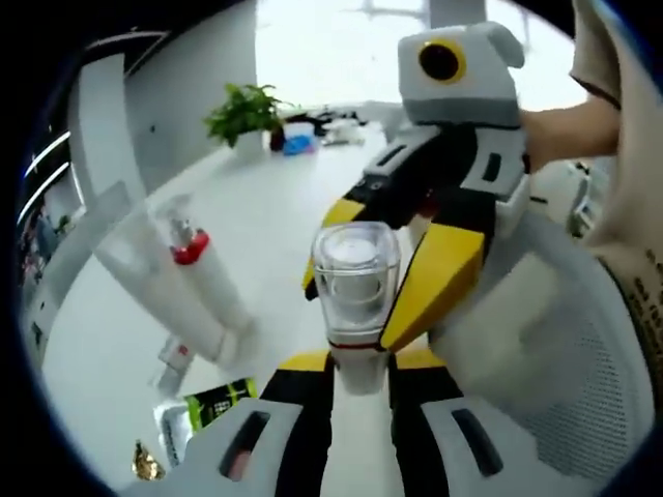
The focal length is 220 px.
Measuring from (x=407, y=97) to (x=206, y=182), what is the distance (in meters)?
0.833

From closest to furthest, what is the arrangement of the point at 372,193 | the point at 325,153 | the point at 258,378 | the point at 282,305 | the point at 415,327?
the point at 415,327 → the point at 372,193 → the point at 258,378 → the point at 282,305 → the point at 325,153

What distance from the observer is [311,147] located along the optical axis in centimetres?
76.9

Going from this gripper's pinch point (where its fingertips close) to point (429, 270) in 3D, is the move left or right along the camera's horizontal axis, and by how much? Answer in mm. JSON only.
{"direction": "right", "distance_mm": 27}

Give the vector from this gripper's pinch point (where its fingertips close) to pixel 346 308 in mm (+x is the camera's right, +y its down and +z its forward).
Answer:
(0, -33, -54)

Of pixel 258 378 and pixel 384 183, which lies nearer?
pixel 384 183

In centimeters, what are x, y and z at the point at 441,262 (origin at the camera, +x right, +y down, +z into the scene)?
(2.8, 0.2, 6.6)

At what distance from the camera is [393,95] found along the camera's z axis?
5.521 ft

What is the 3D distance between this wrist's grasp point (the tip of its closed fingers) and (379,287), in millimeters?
70

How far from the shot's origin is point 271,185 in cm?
55.2

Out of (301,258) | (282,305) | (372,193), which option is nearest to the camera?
(372,193)

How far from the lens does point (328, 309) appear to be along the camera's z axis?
0.243 ft

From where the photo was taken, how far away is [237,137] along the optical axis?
69.3 cm

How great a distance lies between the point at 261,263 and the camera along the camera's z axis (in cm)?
31.9

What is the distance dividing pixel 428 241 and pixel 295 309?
8.60 inches

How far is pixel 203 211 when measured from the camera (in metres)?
0.477

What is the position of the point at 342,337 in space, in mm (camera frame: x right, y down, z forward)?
(-4, 30, 77)

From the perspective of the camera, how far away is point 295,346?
0.218 meters

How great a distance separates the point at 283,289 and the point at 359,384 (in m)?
0.209

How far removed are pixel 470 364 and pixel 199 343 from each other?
27.0cm

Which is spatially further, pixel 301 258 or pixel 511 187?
pixel 301 258

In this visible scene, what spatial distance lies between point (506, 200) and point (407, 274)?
5.1 cm

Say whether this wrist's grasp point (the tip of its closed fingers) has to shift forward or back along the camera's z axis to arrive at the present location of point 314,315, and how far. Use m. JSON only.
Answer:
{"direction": "forward", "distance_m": 0.124}

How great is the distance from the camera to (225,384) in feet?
0.567

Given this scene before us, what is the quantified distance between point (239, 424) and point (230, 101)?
1.032 meters

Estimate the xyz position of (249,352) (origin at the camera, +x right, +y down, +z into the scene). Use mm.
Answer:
(-116, 109, 209)

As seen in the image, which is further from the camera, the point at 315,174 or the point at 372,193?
the point at 315,174
